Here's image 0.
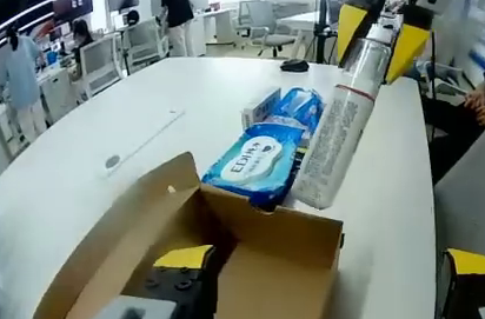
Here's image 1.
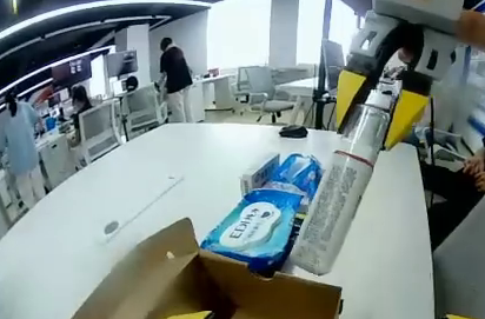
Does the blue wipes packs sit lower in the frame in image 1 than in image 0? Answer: yes
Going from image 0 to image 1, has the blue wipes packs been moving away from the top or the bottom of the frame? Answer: the top
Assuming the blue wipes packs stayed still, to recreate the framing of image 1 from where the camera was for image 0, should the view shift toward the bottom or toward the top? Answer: toward the top
